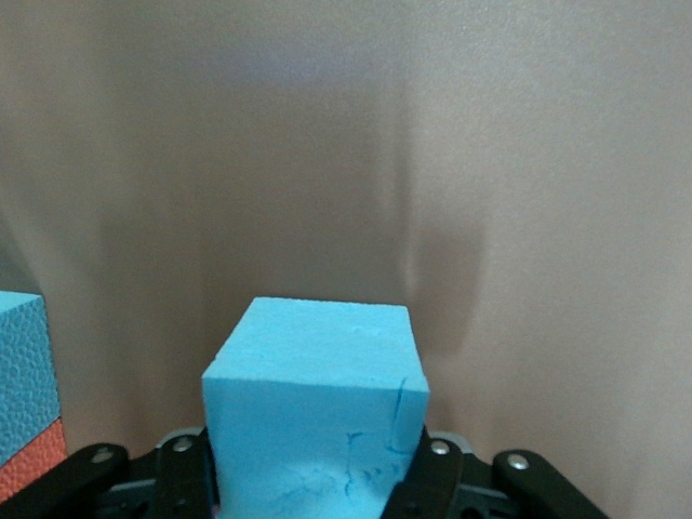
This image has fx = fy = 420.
[request] How much distance separates the camera from the light blue block near 314,416? (in centimetres) Use a full sentence.
[reply] The image puts the light blue block near 314,416 at a depth of 11.0 cm.
[request] Estimate depth: the point at 606,494. (in centimetres) Use a full sentence.
[reply] Measured from the camera, the point at 606,494 is 17.9 cm away.
[request] Roughly how far is the light blue block near 314,416 from the point at 626,435 in the actual scene? (in centimetres) Use a full sentence.
[reply] The distance of the light blue block near 314,416 from the point at 626,435 is about 14.1 cm.
[request] Say the depth of the point at 626,435. (in centimetres) Use a full sentence.
[reply] From the viewpoint of this photo, the point at 626,435 is 17.1 cm away.
[request] distance camera the point at 119,175
(in centimetres) Use a full sentence.
[reply] The depth of the point at 119,175 is 15.7 cm.
[request] Tell me whether the point at 226,244 is closer to the camera than the point at 56,437. True or false?
[reply] true
[request] Tell me the distance between the camera and the point at 599,311. (in centimetres) Use a full sentence.
[reply] The range from the camera to the point at 599,311 is 15.8 cm.
